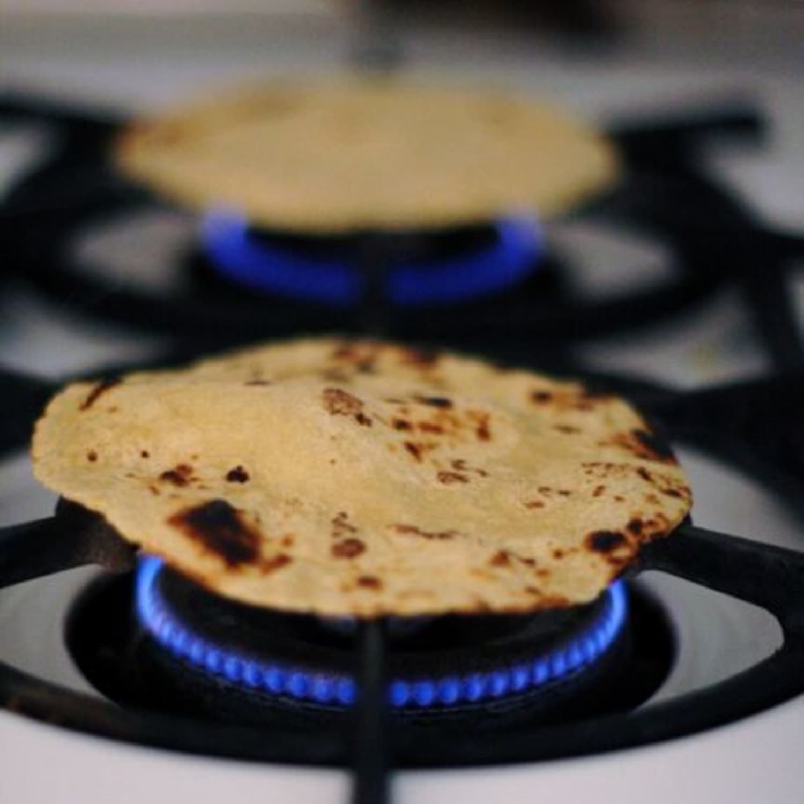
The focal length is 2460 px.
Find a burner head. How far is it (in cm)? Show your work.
Position in the image: (412, 657)
Edges: (143, 630), (605, 657)
Apparent size = √((605 - 143)² + (657 - 630)²) = 463 px
Actual size ≈ 10.0 cm
Depth = focal length × actual size / apparent size = 2460 × 10.0 / 463 = 53.1 cm
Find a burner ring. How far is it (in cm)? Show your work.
Position in the image: (400, 685)
Edges: (147, 633), (601, 657)
Apparent size = √((601 - 147)² + (657 - 633)²) = 455 px
Actual size ≈ 9.7 cm
Depth = focal length × actual size / apparent size = 2460 × 9.7 / 455 = 52.4 cm
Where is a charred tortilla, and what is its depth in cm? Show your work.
Position in the image: (366, 479)
Edges: (33, 450), (689, 503)
Apparent size = √((689 - 33)² + (503 - 450)²) = 658 px
Actual size ≈ 14.9 cm
Depth = focal length × actual size / apparent size = 2460 × 14.9 / 658 = 55.7 cm
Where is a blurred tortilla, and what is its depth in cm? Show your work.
Position in the image: (370, 156)
Edges: (117, 152), (615, 160)
Apparent size = √((615 - 117)² + (160 - 152)²) = 498 px
Actual size ≈ 16.4 cm
Depth = focal length × actual size / apparent size = 2460 × 16.4 / 498 = 81.0 cm
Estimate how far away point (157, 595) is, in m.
0.546
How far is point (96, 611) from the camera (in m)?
0.576
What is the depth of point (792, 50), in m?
1.076
